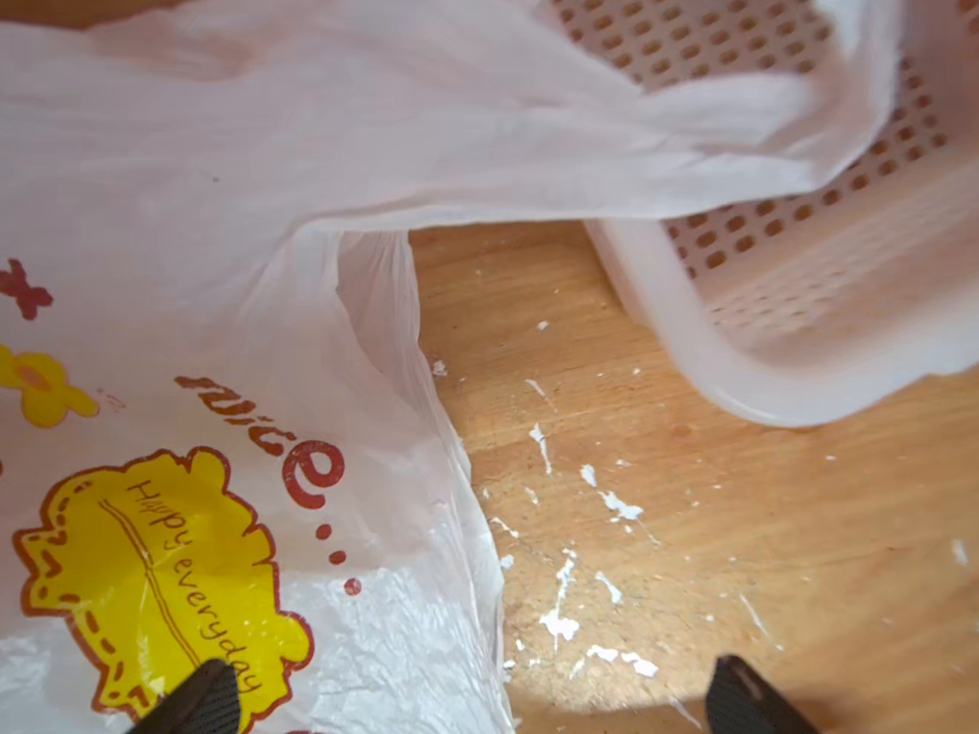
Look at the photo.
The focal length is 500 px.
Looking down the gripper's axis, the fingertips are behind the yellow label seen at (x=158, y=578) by 0.066 m.
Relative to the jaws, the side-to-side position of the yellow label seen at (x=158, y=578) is 0.108 m to the left.
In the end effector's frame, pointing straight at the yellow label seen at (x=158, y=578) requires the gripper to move down.
